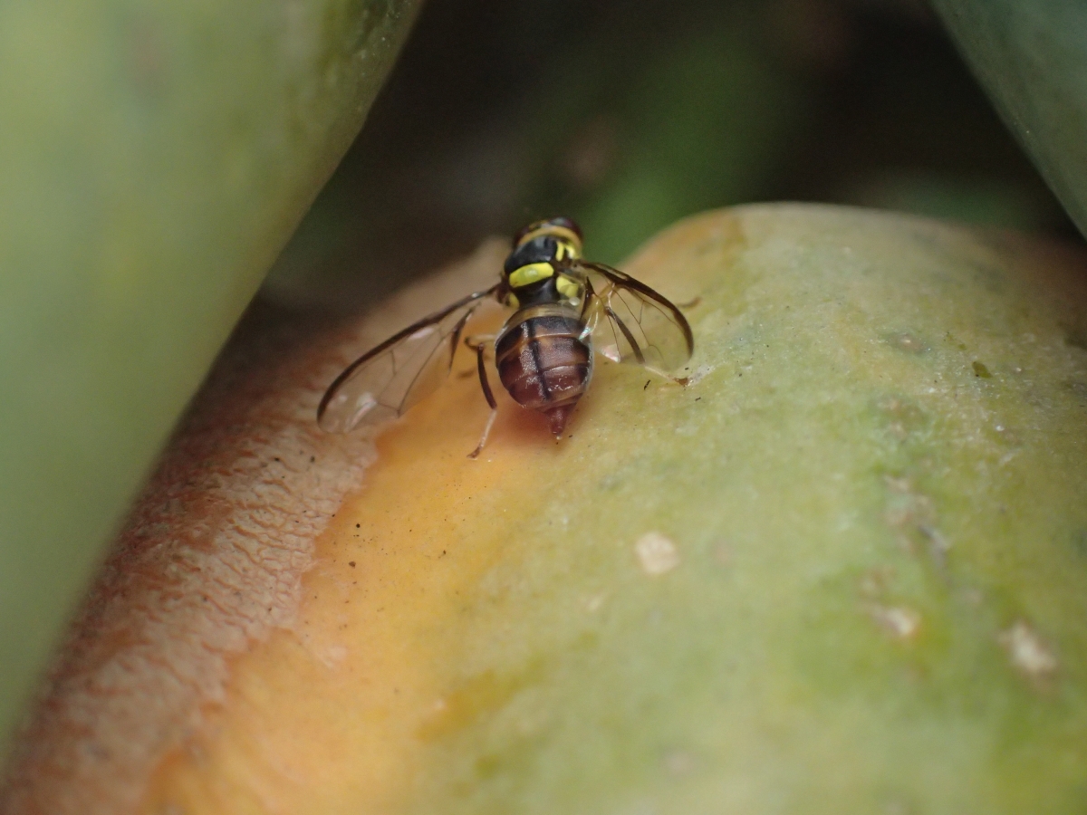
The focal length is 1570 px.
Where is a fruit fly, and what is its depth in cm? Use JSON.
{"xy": [526, 338], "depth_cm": 5.0}
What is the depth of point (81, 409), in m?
0.036
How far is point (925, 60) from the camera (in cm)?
6.2
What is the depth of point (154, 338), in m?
0.037
